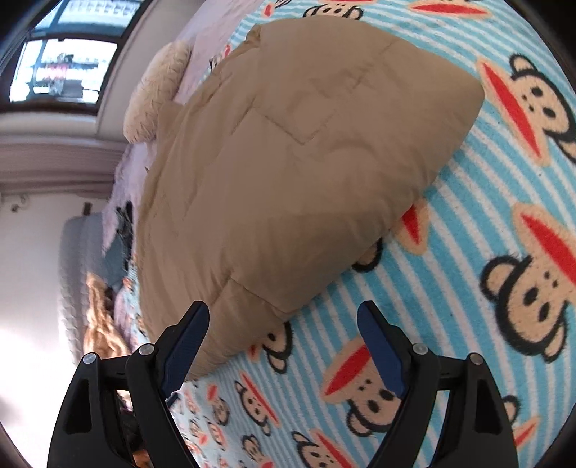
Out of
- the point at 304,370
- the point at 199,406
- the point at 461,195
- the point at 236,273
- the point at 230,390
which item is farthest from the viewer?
the point at 199,406

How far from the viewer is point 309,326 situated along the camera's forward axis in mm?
176

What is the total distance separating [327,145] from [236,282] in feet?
0.35

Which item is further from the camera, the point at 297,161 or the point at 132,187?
the point at 132,187

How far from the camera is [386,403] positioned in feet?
0.38

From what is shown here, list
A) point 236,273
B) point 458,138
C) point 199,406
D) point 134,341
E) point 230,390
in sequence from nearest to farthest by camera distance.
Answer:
point 458,138
point 236,273
point 230,390
point 199,406
point 134,341

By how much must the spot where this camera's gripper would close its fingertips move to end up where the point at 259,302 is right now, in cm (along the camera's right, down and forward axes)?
(-1.8, 0.4, 2.3)

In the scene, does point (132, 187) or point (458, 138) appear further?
point (132, 187)

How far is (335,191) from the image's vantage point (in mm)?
115

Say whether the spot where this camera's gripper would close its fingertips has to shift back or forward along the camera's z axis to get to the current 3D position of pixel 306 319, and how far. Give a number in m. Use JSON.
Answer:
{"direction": "forward", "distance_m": 0.050}

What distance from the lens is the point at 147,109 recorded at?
0.43 meters

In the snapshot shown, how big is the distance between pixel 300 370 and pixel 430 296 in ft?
0.43

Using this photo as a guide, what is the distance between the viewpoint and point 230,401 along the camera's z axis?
0.883 feet

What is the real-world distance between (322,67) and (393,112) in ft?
0.21

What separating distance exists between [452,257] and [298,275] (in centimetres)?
9.8

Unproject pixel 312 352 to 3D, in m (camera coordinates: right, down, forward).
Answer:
(0.025, 0.091, 0.171)

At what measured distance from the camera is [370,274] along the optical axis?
5.65 inches

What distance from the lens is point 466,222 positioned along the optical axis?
9.5 centimetres

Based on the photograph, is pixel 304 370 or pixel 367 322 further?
pixel 304 370

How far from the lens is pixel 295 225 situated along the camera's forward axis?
12.5 centimetres

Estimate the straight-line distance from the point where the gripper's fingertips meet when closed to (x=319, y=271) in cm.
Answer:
3.0

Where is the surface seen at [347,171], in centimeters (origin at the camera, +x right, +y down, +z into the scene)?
(3.5, -4.1, 11.2)

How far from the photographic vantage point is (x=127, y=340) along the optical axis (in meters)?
0.73

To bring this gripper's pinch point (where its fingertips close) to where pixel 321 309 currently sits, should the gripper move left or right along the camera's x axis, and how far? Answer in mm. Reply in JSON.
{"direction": "right", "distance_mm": 30}

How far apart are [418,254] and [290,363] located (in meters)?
0.15

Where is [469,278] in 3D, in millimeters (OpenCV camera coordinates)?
(108, 19, 92)

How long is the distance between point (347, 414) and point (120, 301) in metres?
1.09
